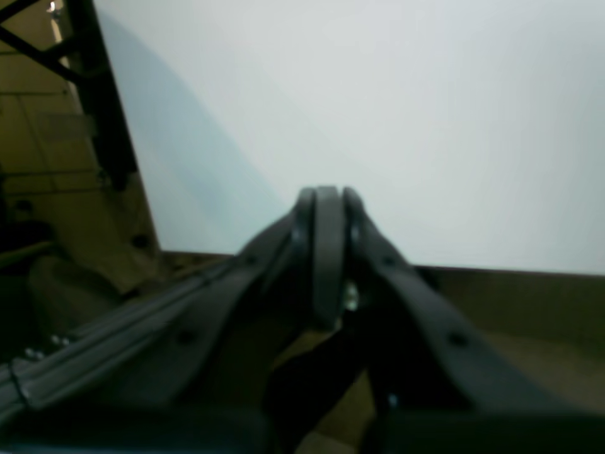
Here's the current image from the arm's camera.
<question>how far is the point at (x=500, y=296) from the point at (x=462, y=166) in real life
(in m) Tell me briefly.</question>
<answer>Between the point at (x=462, y=166) and the point at (x=500, y=296), the distance is 0.829 m.</answer>
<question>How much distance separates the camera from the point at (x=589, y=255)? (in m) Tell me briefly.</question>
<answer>From the lens, the point at (x=589, y=255) is about 0.141 m away.</answer>
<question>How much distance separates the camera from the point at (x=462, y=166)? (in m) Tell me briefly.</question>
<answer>The point at (x=462, y=166) appears at a camera distance of 0.161 m.</answer>
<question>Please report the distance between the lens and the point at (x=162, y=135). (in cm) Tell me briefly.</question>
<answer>The distance from the camera to the point at (x=162, y=135) is 28.4 cm.</answer>
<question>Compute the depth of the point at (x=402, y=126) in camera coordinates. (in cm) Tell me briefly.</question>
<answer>From the viewpoint of this photo, the point at (x=402, y=126) is 17.2 cm away.</answer>
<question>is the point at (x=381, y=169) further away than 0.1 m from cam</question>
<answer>yes</answer>
